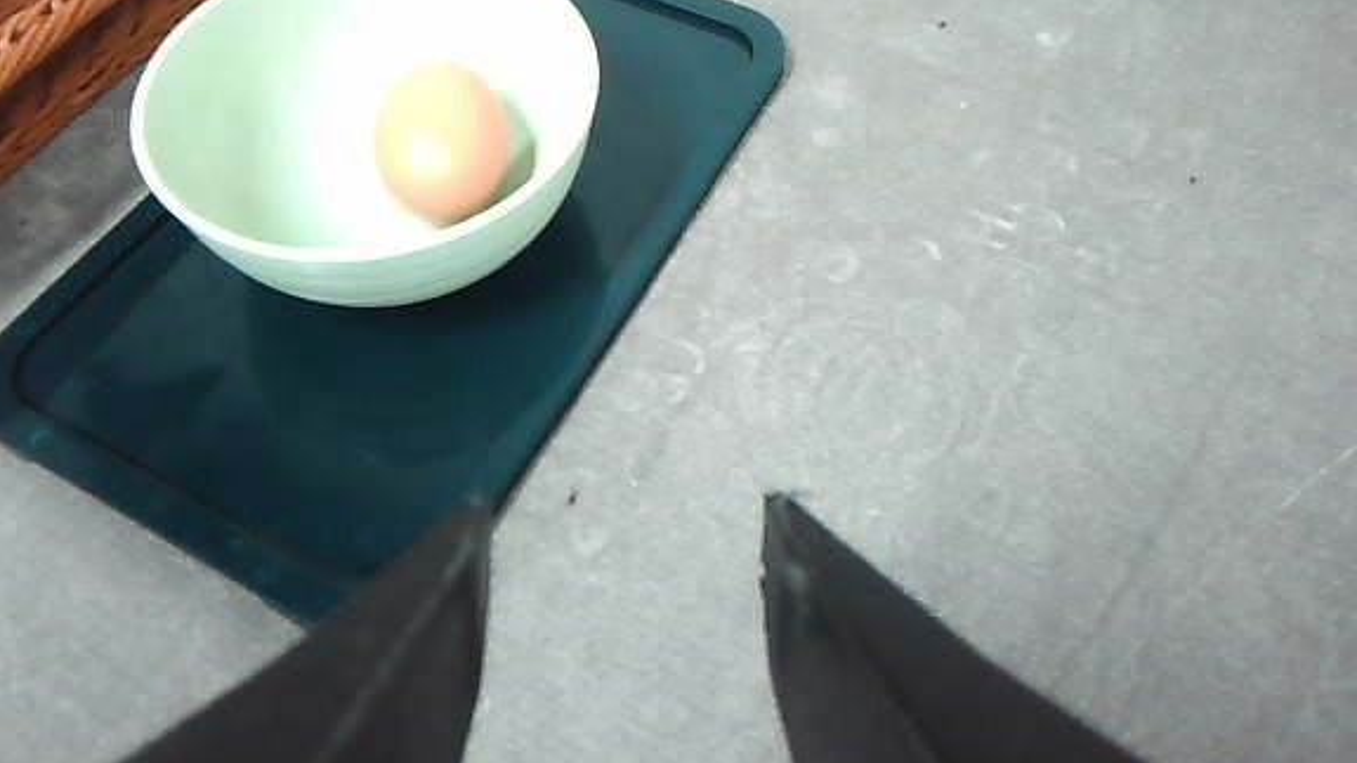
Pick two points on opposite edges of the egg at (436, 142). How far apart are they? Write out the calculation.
Physical size ~ 4.2 cm
Edges: (376, 142), (508, 142)
Size in the image = 508 - 376 = 132 px
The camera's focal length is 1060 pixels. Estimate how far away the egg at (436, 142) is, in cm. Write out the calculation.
Distance = focal length * physical size / size in the image = 1060 * 4.2 / 132 = 33.7 cm
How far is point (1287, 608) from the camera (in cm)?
27.9
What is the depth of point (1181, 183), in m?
0.36
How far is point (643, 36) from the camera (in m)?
0.41
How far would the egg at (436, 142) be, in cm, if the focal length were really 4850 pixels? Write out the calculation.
Distance = focal length * physical size / size in the image = 4850 * 4.2 / 132 = 154.3 cm
